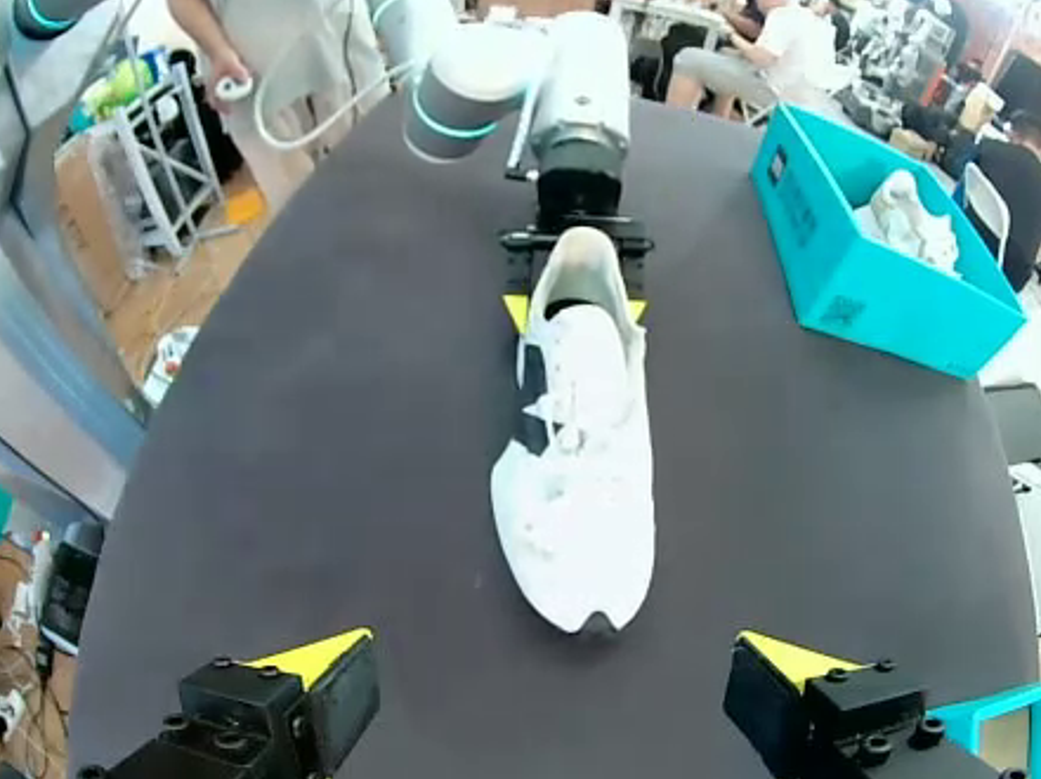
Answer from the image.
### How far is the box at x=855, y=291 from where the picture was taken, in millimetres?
430

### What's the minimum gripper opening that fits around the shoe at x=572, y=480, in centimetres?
9.1

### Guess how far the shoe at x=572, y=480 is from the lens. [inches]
11.9

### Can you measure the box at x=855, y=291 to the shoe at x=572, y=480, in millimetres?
378

